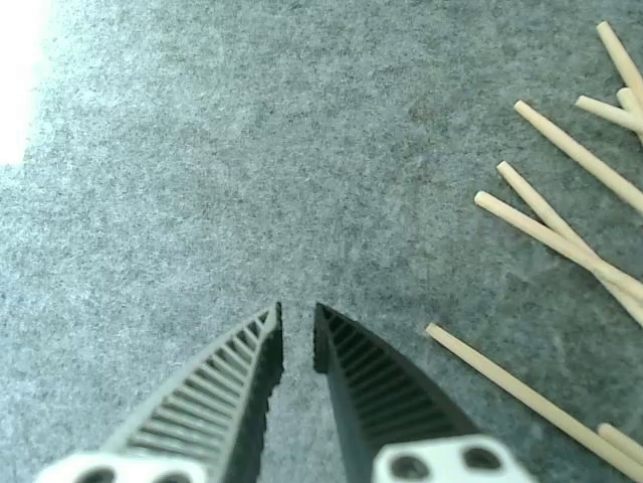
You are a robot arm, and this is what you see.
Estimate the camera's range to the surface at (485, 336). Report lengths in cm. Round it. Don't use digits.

seventeen centimetres

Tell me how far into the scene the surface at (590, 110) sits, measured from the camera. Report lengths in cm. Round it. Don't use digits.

nineteen centimetres

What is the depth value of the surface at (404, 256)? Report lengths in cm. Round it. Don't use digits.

eighteen centimetres

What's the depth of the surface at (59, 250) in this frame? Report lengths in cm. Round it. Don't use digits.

twenty-one centimetres

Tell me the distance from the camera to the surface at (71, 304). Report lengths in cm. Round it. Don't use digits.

twenty centimetres

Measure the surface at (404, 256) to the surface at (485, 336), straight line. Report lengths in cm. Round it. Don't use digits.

four centimetres

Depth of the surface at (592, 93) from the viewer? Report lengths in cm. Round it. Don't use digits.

nineteen centimetres

